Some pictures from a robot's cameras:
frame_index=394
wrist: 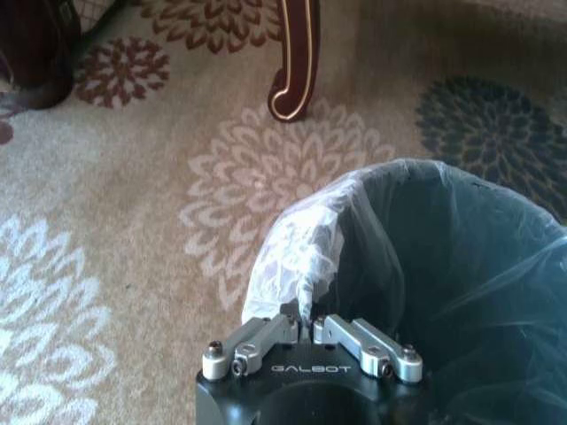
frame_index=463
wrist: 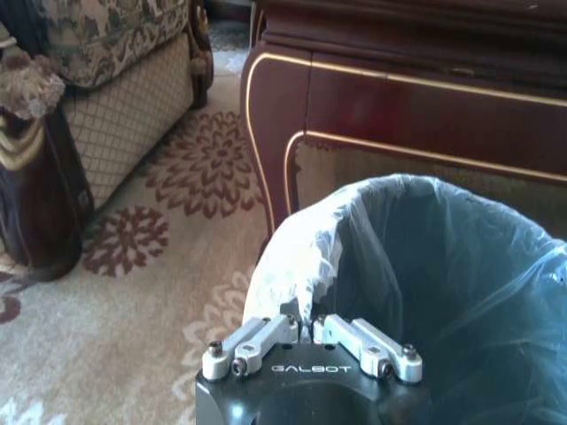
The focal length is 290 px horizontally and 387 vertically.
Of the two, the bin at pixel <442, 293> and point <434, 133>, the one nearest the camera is the bin at pixel <442, 293>.
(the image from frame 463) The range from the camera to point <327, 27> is 43 cm.
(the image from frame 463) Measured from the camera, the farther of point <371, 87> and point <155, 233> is point <155, 233>.
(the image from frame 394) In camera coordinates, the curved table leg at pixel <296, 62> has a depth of 56 cm.
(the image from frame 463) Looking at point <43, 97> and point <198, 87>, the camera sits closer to point <43, 97>.
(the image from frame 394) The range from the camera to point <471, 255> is 24 cm.
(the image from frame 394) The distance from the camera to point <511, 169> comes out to 63 cm.
